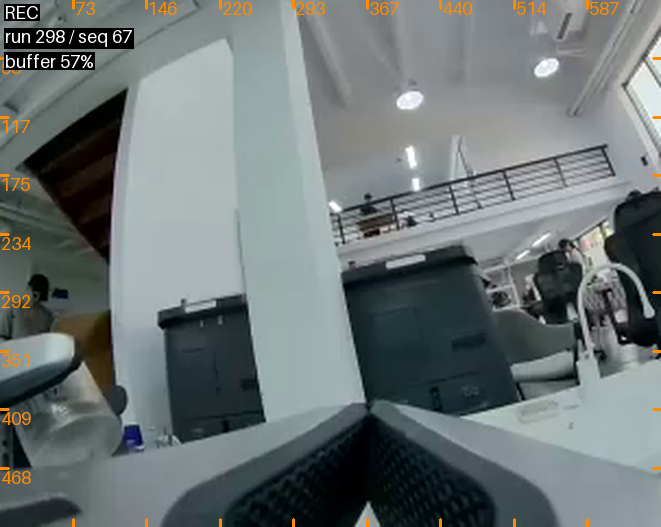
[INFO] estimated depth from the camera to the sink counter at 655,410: 0.5 meters
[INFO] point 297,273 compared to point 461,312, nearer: Point 297,273
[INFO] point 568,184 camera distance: 5.3 meters
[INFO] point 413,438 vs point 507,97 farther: Point 507,97
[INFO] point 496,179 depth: 5.7 meters
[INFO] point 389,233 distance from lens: 6.2 meters
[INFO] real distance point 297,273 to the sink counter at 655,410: 0.9 meters
